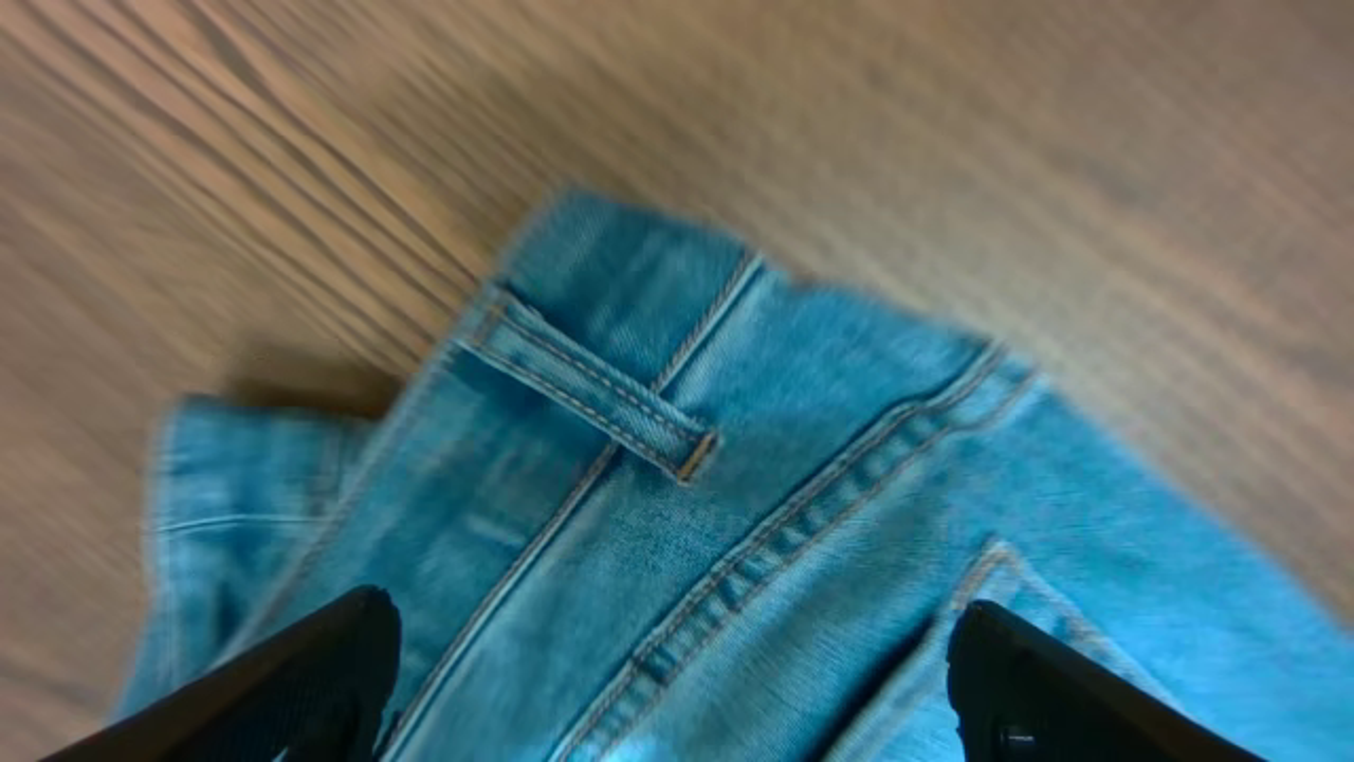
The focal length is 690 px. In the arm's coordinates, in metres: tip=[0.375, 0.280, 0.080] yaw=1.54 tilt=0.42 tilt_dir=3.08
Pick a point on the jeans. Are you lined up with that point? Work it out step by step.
Jeans: pixel (699, 483)
Spot straight below the gripper: (670, 501)
Error right in the image ≈ 0.008 m
Error up in the image ≈ 0.004 m
Image right, in the arm's axes = (cos(yaw), sin(yaw)) = (cos(1.54), sin(1.54)) = (0.031, 1.000)
Image up, in the arm's axes = (-sin(yaw), cos(yaw)) = (-1.000, 0.031)
Move = error right × image right + error up × image up = 0.008 × (0.031, 1.000) + 0.004 × (-1.000, 0.031) = (-0.004, 0.008) m
Target = tip + move = (0.375, 0.280) + (-0.004, 0.008) = (0.371, 0.288) m
Length of the move = √((-0.004)² + 0.008²) = 0.009 m
Lined up (within 0.02 m)? 0.009 < 0.02, so yes
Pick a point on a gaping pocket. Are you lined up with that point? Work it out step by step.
Gaping pocket: pixel (904, 722)
Spot straight below the gripper: (670, 501)
Error right in the image ≈ 0.062 m
Error up in the image ≈ -0.059 m
Image right, in the arm's axes = (cos(yaw), sin(yaw)) = (cos(1.54), sin(1.54)) = (0.031, 1.000)
Image up, in the arm's axes = (-sin(yaw), cos(yaw)) = (-1.000, 0.031)
Move = error right × image right + error up × image up = 0.062 × (0.031, 1.000) + (-0.059) × (-1.000, 0.031) = (0.061, 0.060) m
Target = tip + move = (0.375, 0.280) + (0.061, 0.060) = (0.436, 0.340) m
Length of the move = √(0.061² + 0.060²) = 0.086 m
Lined up (within 0.02 m)? 0.086 ≥ 0.02, so no
